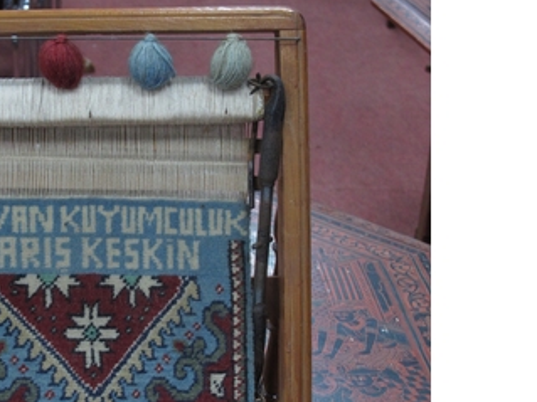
(1) Give me the width of the green yarn ball located at (231, 64), please.
Solution: 0.1 feet
(2) Please check if the red yarn ball located at (61, 63)'s width goes beyond 0.051 feet. Reply YES or NO.
Solution: YES
